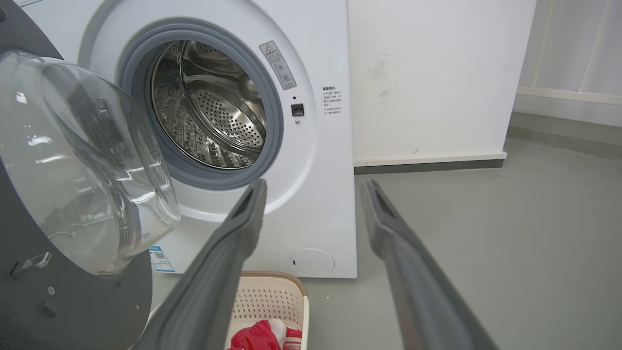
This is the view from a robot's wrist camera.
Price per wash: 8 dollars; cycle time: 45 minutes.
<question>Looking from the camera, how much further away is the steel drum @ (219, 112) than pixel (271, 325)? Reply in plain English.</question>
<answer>Relative to pixel (271, 325), the steel drum @ (219, 112) is further back by 35.1 centimeters.</answer>
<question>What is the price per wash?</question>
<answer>8 dollars</answer>
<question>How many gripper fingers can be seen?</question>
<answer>There are two gripper fingers.</answer>
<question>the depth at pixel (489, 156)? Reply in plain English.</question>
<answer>Relative to the camera, pixel (489, 156) sits at a depth of 102.4 centimeters.</answer>
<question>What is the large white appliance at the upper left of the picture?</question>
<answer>A washing machine</answer>
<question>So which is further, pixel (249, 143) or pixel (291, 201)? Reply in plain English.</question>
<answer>Of the two, pixel (249, 143) and pixel (291, 201), the farther is pixel (249, 143).</answer>
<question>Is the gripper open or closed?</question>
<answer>It is open.</answer>
